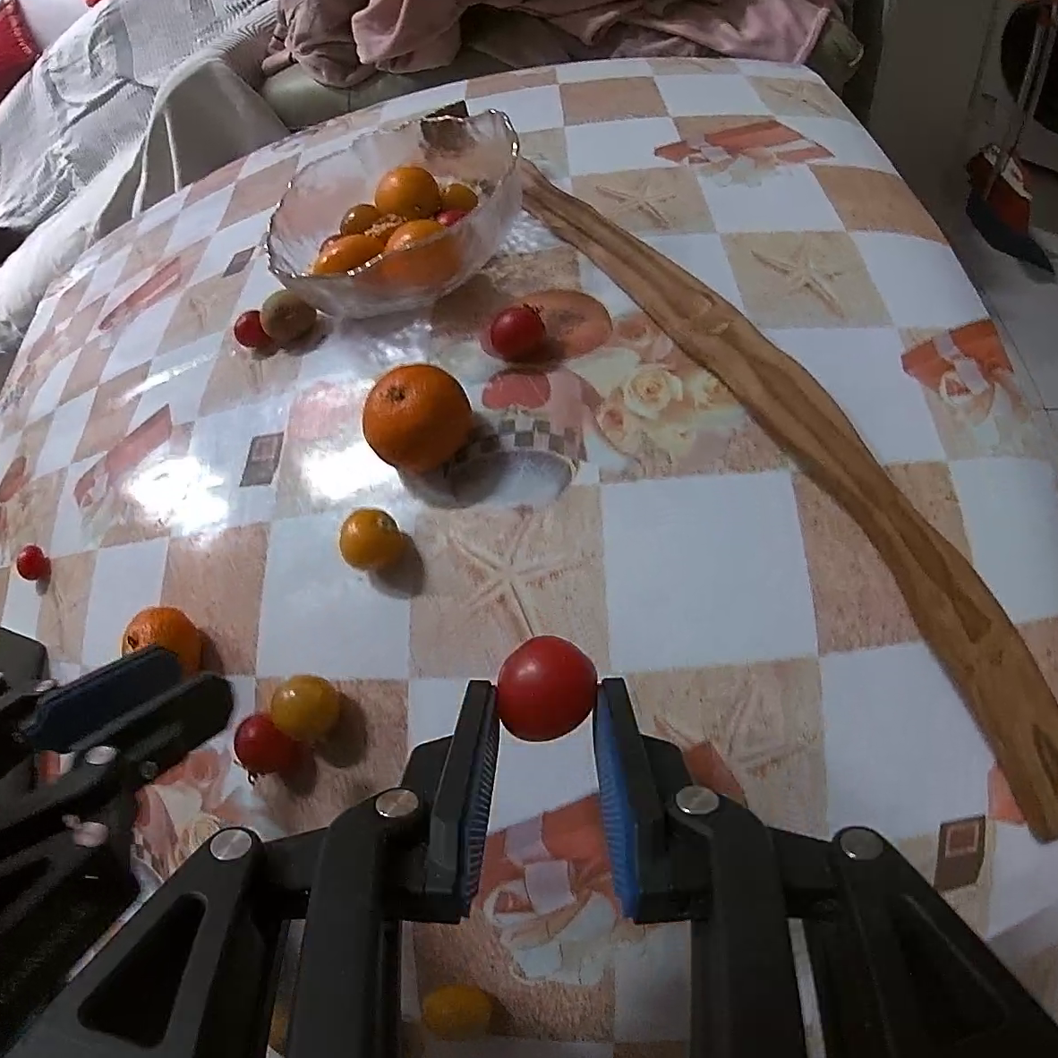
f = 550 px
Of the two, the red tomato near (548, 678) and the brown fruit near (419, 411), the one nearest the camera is the red tomato.
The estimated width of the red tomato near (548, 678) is 21 mm.
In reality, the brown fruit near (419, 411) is 36 mm wide.
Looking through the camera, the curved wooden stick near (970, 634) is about 133 mm away.
